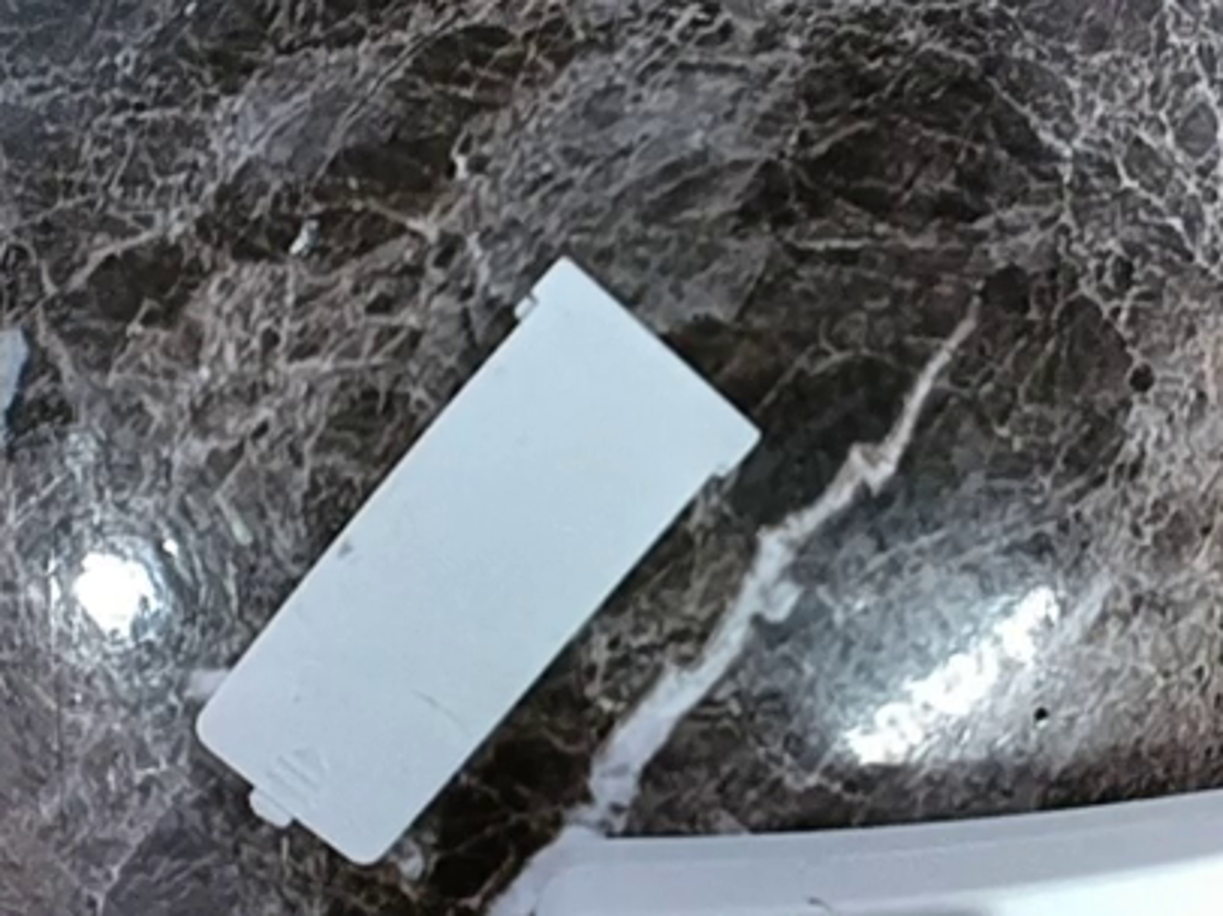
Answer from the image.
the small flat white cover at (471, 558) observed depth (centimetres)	9.7
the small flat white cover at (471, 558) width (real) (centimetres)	2.4
